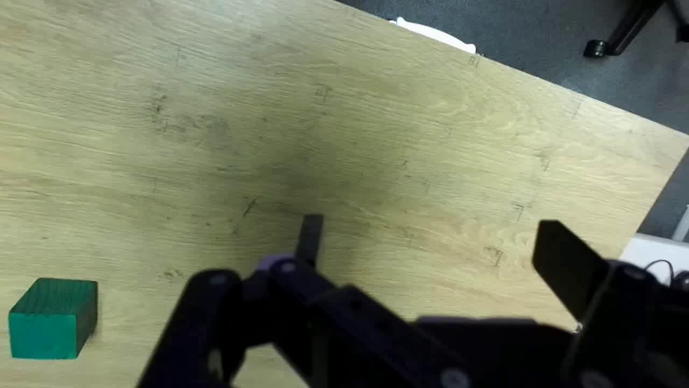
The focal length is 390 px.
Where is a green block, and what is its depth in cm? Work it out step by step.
Location: (50, 318)
Edge pixels: (53, 278), (53, 359)
Span in the image = 359 - 278 = 81 px
Physical span ≈ 7.2 cm
Depth = focal length × physical span / span in the image = 390 × 7.2 / 81 = 34.7 cm
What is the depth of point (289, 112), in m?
0.350
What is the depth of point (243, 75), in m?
0.332
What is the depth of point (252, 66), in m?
0.330
